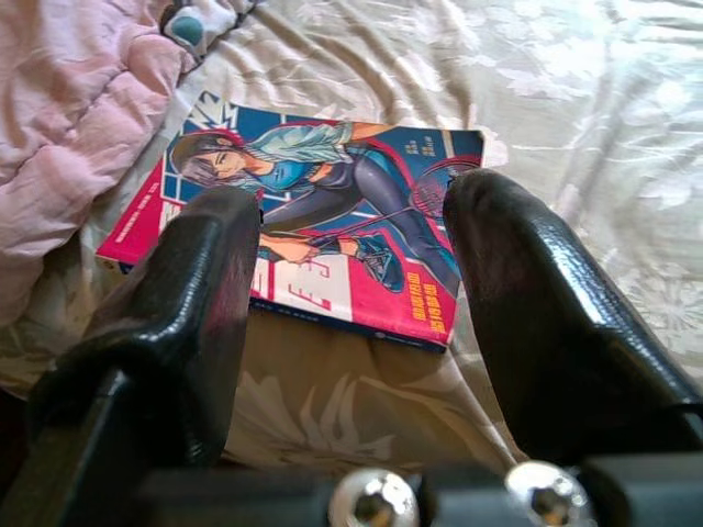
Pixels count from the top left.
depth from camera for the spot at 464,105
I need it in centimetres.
Approximately 34.7 cm.
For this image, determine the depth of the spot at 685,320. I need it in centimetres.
Estimated at 24.4 cm.
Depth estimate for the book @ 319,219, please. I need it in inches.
That's 10.6 in.
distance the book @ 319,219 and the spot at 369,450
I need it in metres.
Around 0.142 m.
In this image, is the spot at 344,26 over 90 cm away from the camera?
no
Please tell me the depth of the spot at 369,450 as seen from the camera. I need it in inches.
It's about 10.3 in away.
